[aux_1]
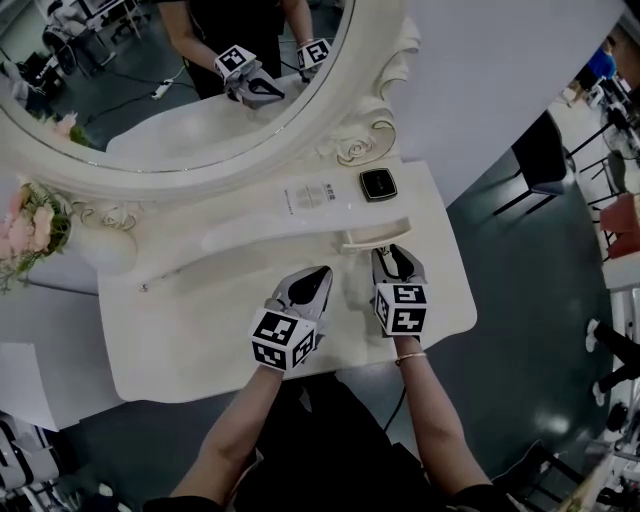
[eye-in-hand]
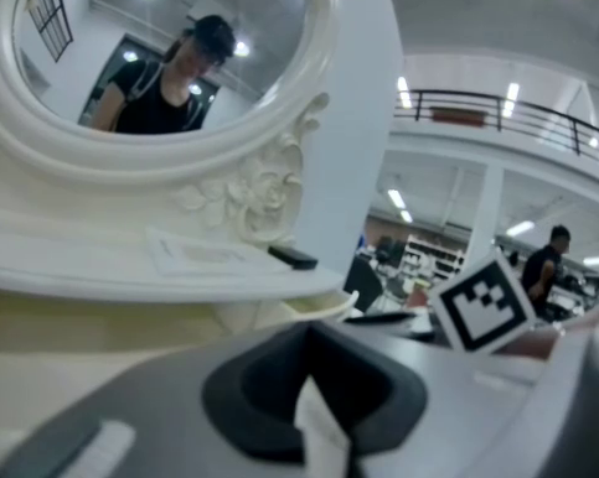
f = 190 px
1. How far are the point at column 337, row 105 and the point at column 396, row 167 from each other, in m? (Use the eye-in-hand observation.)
distance from the point at column 337, row 105 to the point at column 396, row 167 is roughly 3.10m
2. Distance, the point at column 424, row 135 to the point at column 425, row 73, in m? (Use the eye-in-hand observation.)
The Euclidean distance from the point at column 424, row 135 to the point at column 425, row 73 measures 1.69m.
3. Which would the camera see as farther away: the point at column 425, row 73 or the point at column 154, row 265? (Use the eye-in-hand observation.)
Ranking the point at column 425, row 73 and the point at column 154, row 265 by depth, the farther comes out as the point at column 425, row 73.
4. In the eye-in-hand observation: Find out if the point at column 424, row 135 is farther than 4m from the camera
no
